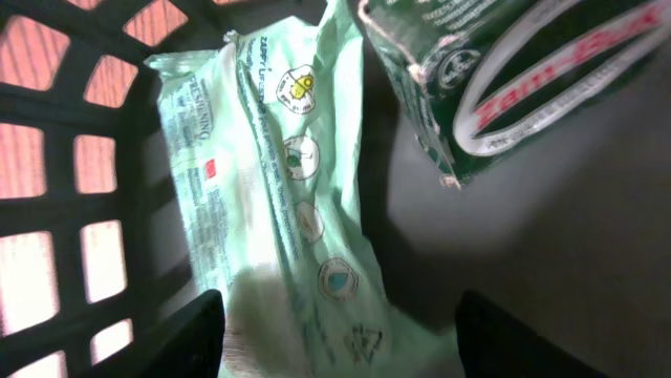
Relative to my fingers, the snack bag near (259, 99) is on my left.
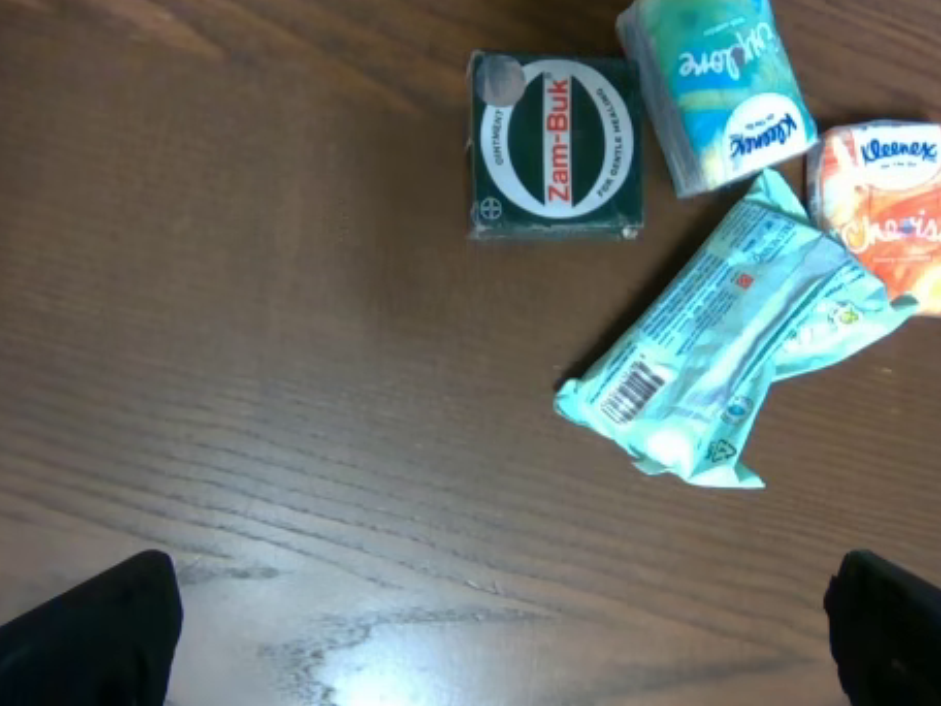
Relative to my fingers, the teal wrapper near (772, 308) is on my right.
